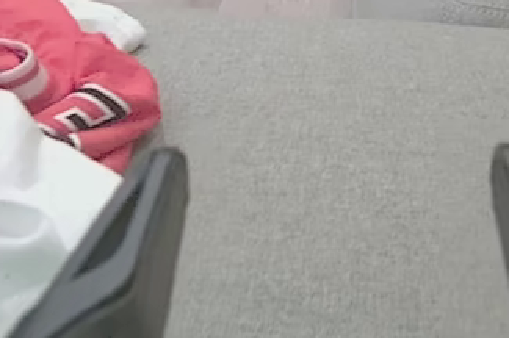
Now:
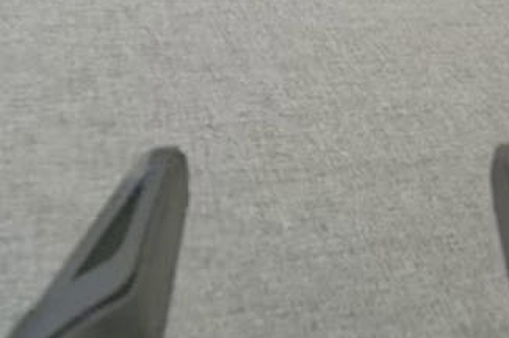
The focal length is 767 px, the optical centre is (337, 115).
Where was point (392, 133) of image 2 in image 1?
out of view
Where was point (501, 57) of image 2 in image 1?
out of view
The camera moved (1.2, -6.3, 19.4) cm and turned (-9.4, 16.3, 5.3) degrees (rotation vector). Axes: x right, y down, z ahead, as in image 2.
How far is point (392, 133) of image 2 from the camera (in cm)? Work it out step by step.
Match in image 1: out of view, so can't triangulate
Estimated depth: about 17.5 cm
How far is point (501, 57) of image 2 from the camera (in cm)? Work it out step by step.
Match in image 1: out of view, so can't triangulate
Estimated depth: about 21.2 cm
